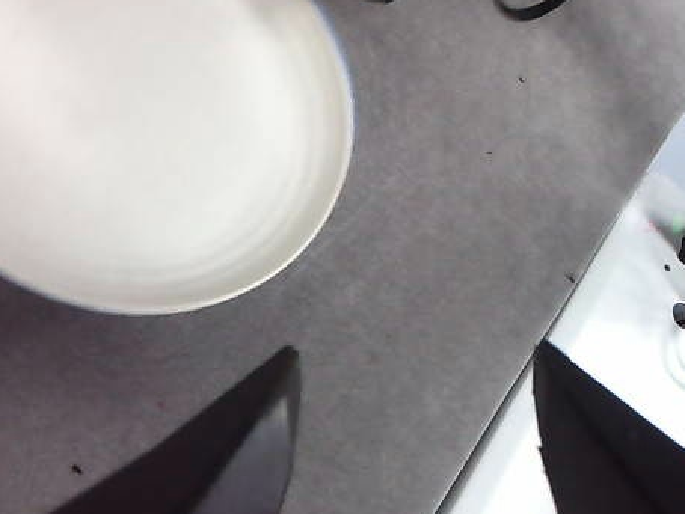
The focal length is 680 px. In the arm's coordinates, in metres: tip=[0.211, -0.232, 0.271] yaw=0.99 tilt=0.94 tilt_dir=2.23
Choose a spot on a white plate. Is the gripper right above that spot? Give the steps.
White plate: pixel (141, 131)
Spot straight below the gripper: (203, 502)
Offset right in the picture: about -0.061 m
Offset up in the picture: about 0.153 m
Picture right, in the arm's axes = (cos(yaw), sin(yaw)) = (cos(0.99), sin(0.99)) = (0.549, 0.836)
Picture up, in the arm's axes = (-sin(yaw), cos(yaw)) = (-0.836, 0.549)
Move = offset right * picture right + offset up * picture up = -0.061 * (0.549, 0.836) + 0.153 * (-0.836, 0.549) = (-0.161, 0.033) m
Target = tip + move = (0.211, -0.232) + (-0.161, 0.033) = (0.050, -0.199) m
Length of the move = sqrt((-0.161)^2 + 0.033^2) = 0.164 m
Lined up (within 0.02 m)? 0.164 >= 0.02, so no
